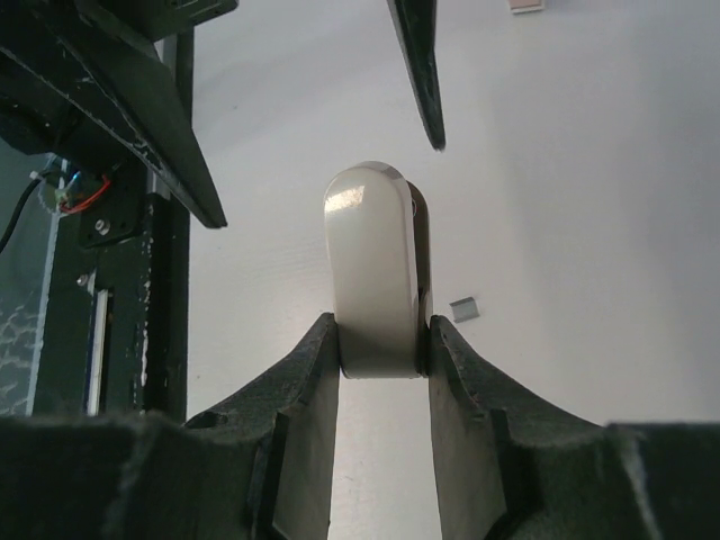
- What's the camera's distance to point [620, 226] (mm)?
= 304
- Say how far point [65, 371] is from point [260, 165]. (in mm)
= 250
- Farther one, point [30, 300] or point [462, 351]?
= point [30, 300]
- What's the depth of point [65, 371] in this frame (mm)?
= 440
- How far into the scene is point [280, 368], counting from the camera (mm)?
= 103
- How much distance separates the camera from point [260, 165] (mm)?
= 437
